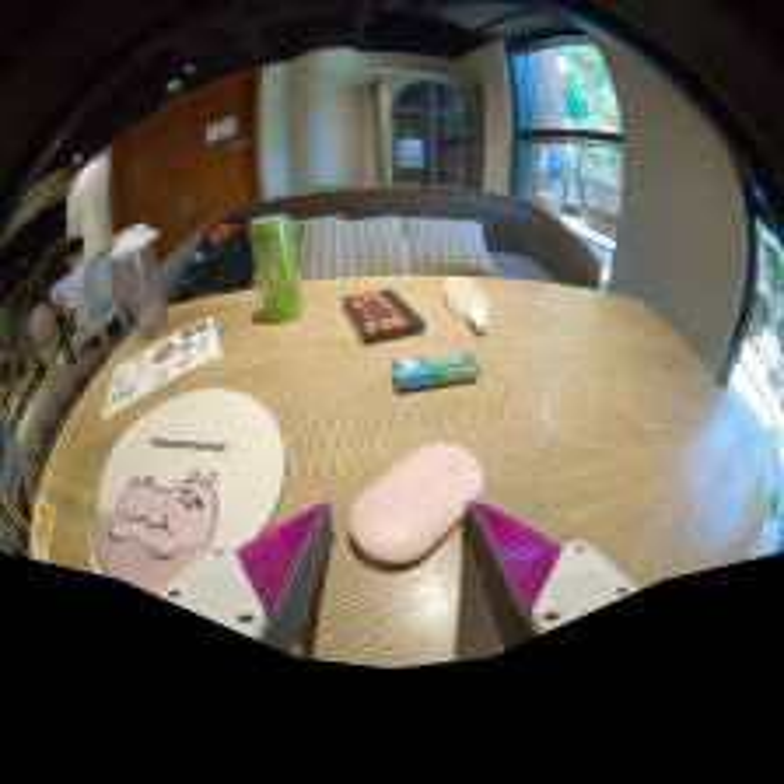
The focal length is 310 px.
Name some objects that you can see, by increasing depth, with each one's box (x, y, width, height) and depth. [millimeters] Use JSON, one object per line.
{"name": "pink computer mouse", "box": [350, 444, 133, 120], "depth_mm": 171}
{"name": "round hippo mouse pad", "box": [91, 388, 193, 204], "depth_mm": 219}
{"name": "blue green toothpaste box", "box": [392, 354, 88, 38], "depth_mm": 285}
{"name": "green drink can", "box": [248, 214, 56, 108], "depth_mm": 328}
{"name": "white sticker sheet", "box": [102, 318, 118, 102], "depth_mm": 383}
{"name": "black orange cassette tape", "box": [343, 290, 81, 53], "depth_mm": 386}
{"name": "white glue bottle", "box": [444, 276, 46, 60], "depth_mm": 400}
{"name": "black backpack", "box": [175, 231, 81, 70], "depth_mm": 1071}
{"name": "striped cushion", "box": [406, 217, 91, 59], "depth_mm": 1078}
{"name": "striped cushion", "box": [294, 217, 119, 63], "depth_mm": 1079}
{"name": "striped cushion", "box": [248, 214, 95, 73], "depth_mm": 1168}

